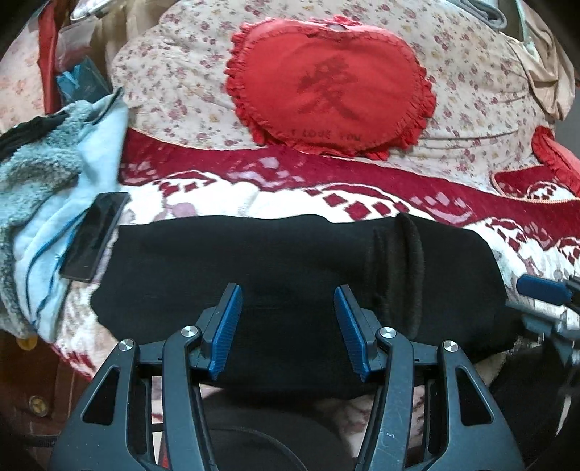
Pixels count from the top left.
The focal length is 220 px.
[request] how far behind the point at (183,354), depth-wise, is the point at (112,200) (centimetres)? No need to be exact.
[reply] 21
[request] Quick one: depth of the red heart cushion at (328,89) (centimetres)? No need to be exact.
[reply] 33
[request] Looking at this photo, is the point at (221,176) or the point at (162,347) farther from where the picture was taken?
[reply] point at (221,176)
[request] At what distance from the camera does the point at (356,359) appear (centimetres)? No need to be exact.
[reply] 7
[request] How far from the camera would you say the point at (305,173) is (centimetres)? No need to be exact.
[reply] 30
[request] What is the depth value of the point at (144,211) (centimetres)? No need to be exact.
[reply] 26
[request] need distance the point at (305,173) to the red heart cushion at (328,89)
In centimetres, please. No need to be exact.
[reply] 18
